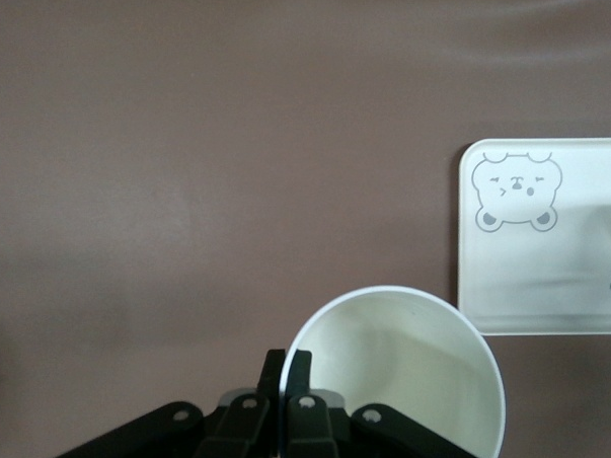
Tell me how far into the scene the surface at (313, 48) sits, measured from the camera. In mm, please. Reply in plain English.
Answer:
Around 445 millimetres.
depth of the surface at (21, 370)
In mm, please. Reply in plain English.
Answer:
464 millimetres or so.
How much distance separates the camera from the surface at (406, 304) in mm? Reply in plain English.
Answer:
Close to 181 millimetres.
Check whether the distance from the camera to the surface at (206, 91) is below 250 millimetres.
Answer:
no
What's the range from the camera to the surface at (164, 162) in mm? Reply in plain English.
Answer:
It's roughly 453 millimetres from the lens.
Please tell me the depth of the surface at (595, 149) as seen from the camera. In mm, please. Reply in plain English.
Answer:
The surface at (595, 149) sits about 436 millimetres away.
